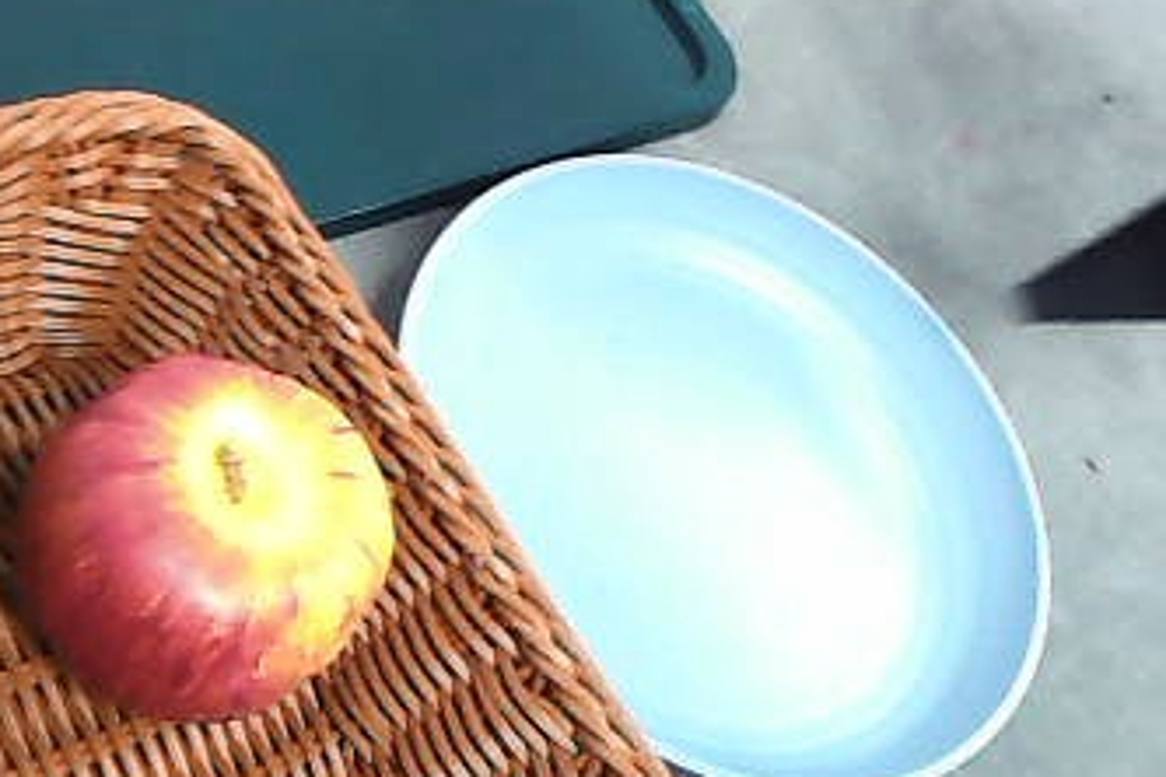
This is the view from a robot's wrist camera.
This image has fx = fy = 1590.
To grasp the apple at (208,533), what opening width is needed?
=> Probably around 2.9 inches.
